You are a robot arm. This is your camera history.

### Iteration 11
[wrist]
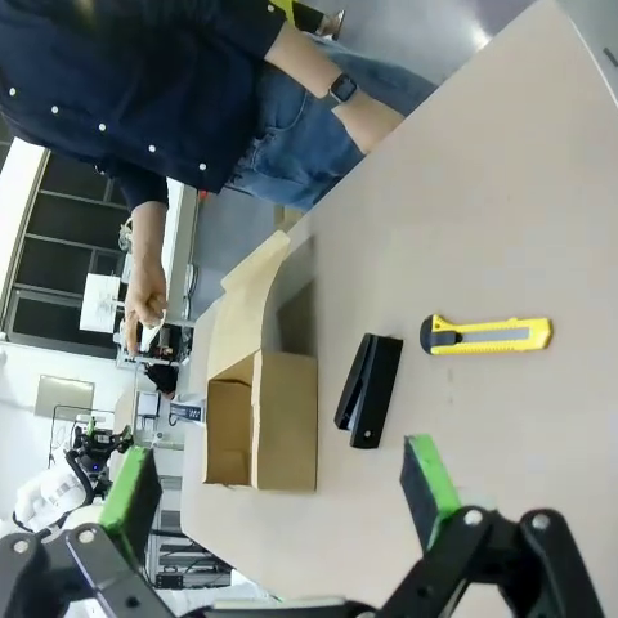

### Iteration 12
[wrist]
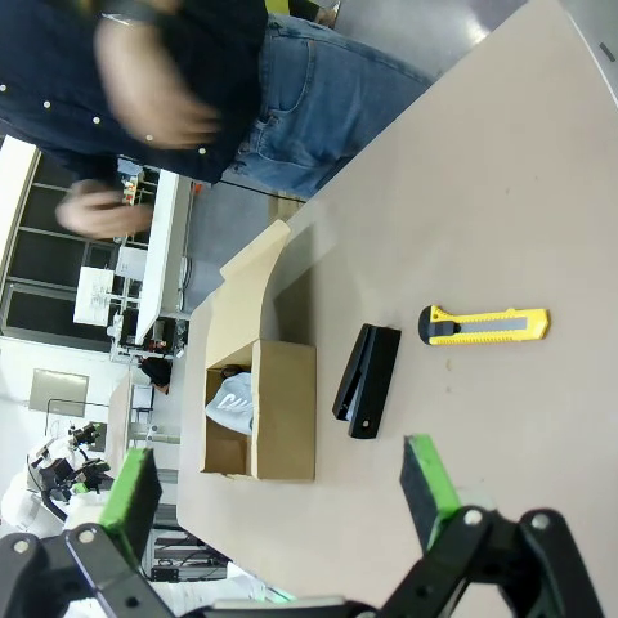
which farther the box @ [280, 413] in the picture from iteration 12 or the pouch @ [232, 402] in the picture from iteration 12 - The pouch
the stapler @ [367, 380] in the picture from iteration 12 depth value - 47cm
